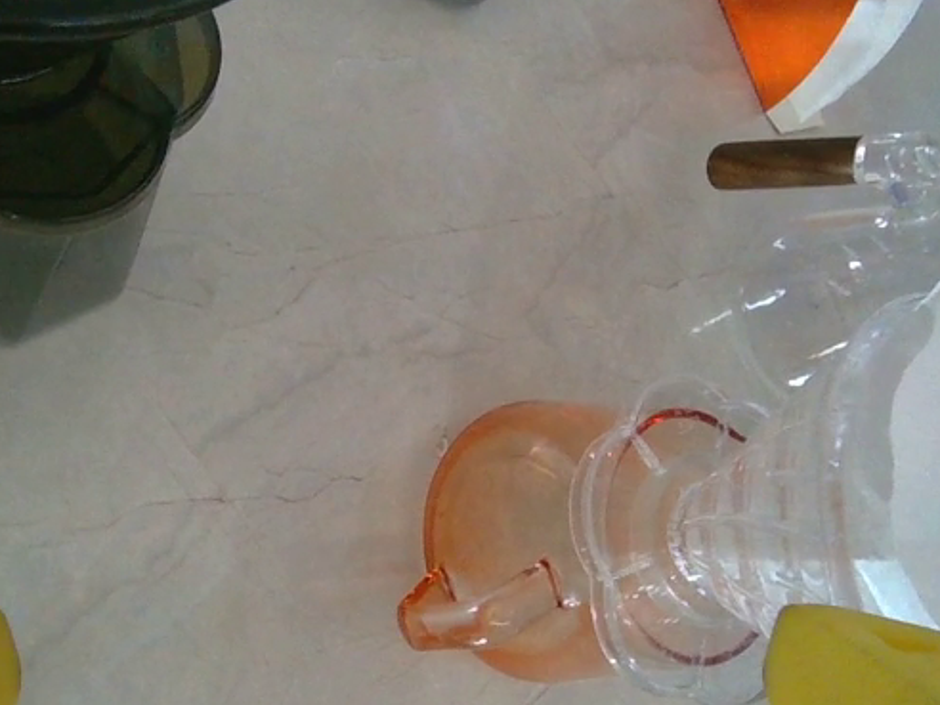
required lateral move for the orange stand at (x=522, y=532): right
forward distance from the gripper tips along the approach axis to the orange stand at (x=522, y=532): 167 millimeters
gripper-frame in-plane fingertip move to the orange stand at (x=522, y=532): right 54 millimeters, down 116 millimeters
